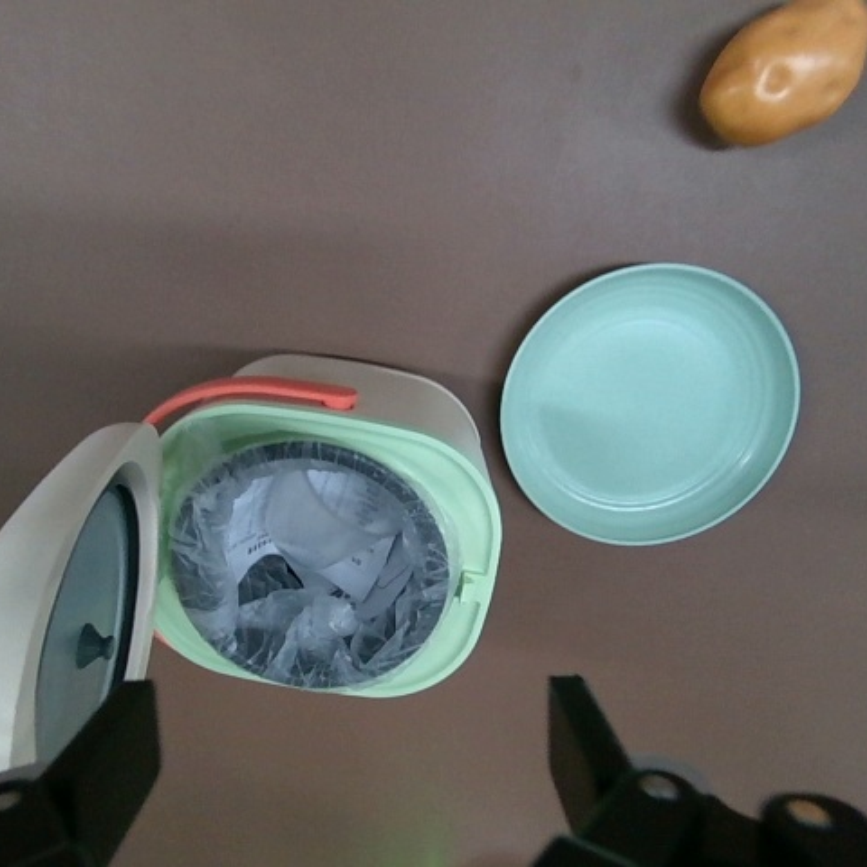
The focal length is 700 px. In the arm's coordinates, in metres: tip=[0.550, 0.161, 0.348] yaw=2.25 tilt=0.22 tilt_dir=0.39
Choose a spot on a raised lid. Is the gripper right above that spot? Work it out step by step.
Raised lid: at (26, 624)
Spot straight below the gripper: (421, 345)
Offset right in the picture ≈ -0.104 m
Offset up in the picture ≈ -0.016 m
Picture right, in the arm's axes = (cos(yaw), sin(yaw)) = (cos(2.25), sin(2.25)) = (-0.628, 0.778)
Picture up, in the arm's axes = (-sin(yaw), cos(yaw)) = (-0.778, -0.628)
Move = offset right × picture right + offset up × picture up = -0.104 × (-0.628, 0.778) + (-0.016) × (-0.778, -0.628) = (0.078, -0.071) m
Goal = tip + move = (0.550, 0.161) + (0.078, -0.071) = (0.628, 0.090) m
Distance to move = √(0.078² + (-0.071)²) = 0.105 m
Lined up (within 0.02 m)? 0.105 ≥ 0.02, so no
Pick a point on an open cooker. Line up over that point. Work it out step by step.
Open cooker: at (322, 560)
Spot straight below the gripper: (421, 345)
Offset right in the picture ≈ -0.041 m
Offset up in the picture ≈ -0.066 m
Picture right, in the arm's axes = (cos(yaw), sin(yaw)) = (cos(2.25), sin(2.25)) = (-0.628, 0.778)
Picture up, in the arm's axes = (-sin(yaw), cos(yaw)) = (-0.778, -0.628)
Move = offset right × picture right + offset up × picture up = -0.041 × (-0.628, 0.778) + (-0.066) × (-0.778, -0.628) = (0.077, 0.010) m
Goal = tip + move = (0.550, 0.161) + (0.077, 0.010) = (0.627, 0.171) m
Distance to move = √(0.077² + 0.010²) = 0.078 m
Lined up already (within 0.02 m)? 0.078 ≥ 0.02, so no
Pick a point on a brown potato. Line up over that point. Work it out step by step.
Brown potato: at (788, 69)
Spot straight below the gripper: (421, 345)
Offset right in the picture ≈ 0.201 m
Offset up in the picture ≈ 0.162 m
Picture right, in the arm's axes = (cos(yaw), sin(yaw)) = (cos(2.25), sin(2.25)) = (-0.628, 0.778)
Picture up, in the arm's axes = (-sin(yaw), cos(yaw)) = (-0.778, -0.628)
Move = offset right × picture right + offset up × picture up = 0.201 × (-0.628, 0.778) + 0.162 × (-0.778, -0.628) = (-0.252, 0.055) m
Goal = tip + move = (0.550, 0.161) + (-0.252, 0.055) = (0.298, 0.216) m
Distance to move = √((-0.252)² + 0.055²) = 0.258 m
Lined up already (within 0.02 m)? 0.258 ≥ 0.02, so no
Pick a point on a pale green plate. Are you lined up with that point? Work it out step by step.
Pale green plate: at (649, 403)
Spot straight below the gripper: (421, 345)
Offset right in the picture ≈ 0.159 m
Offset up in the picture ≈ -0.042 m
Picture right, in the arm's axes = (cos(yaw), sin(yaw)) = (cos(2.25), sin(2.25)) = (-0.628, 0.778)
Picture up, in the arm's axes = (-sin(yaw), cos(yaw)) = (-0.778, -0.628)
Move = offset right × picture right + offset up × picture up = 0.159 × (-0.628, 0.778) + (-0.042) × (-0.778, -0.628) = (-0.067, 0.150) m
Goal = tip + move = (0.550, 0.161) + (-0.067, 0.150) = (0.483, 0.311) m
Distance to move = √((-0.067)² + 0.150²) = 0.164 m
Lined up (within 0.02 m)? 0.164 ≥ 0.02, so no
